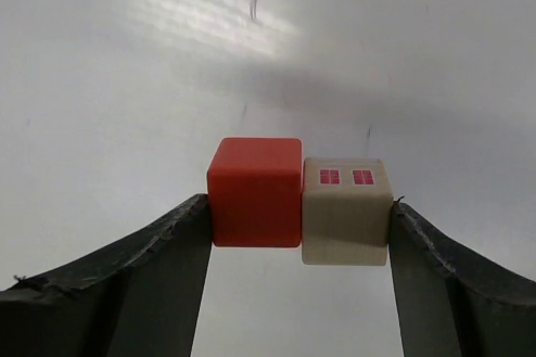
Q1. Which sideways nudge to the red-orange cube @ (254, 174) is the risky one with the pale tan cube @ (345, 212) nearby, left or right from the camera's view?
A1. right

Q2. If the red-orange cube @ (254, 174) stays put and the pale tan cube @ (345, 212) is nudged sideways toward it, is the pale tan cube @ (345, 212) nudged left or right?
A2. left

